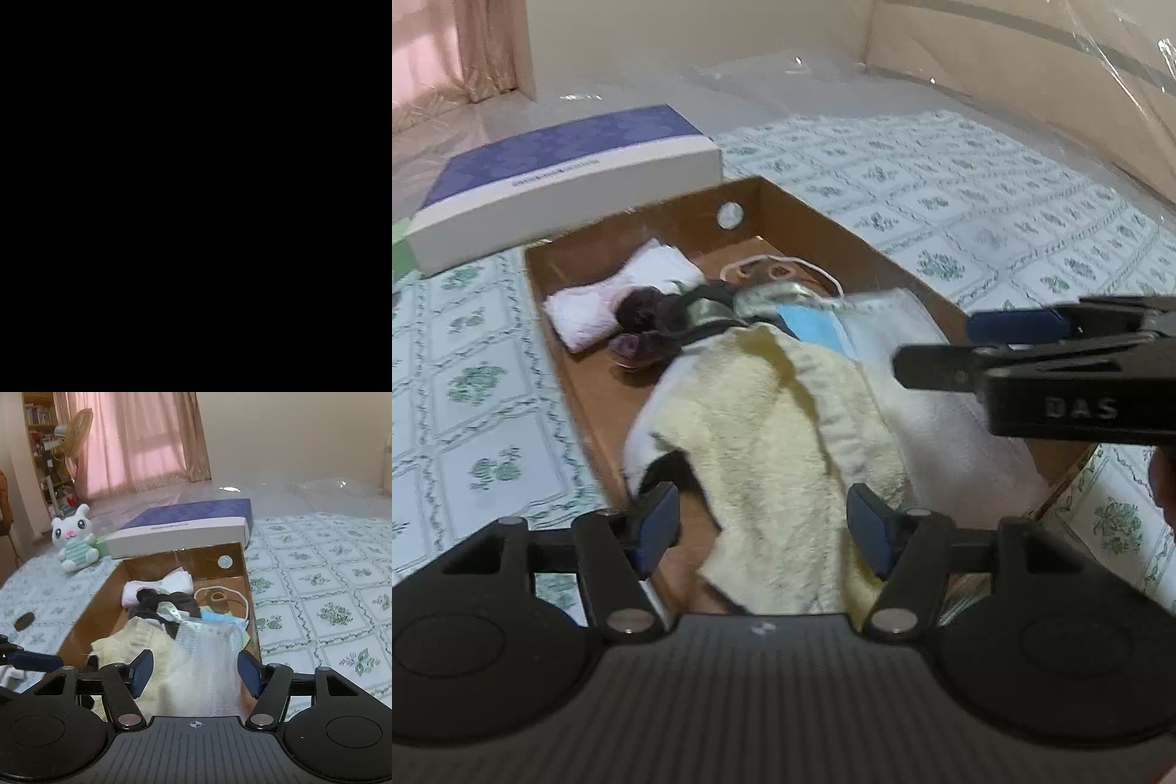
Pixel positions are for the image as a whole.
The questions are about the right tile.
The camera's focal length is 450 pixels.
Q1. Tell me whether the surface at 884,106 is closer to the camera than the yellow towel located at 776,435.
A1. No

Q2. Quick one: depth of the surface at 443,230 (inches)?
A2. About 13.4 inches.

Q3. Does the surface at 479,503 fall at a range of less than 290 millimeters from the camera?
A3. Yes

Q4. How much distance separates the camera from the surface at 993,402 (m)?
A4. The camera is 0.121 meters from the surface at 993,402.

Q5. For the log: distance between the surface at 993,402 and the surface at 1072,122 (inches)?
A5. The distance is about 53.0 inches.

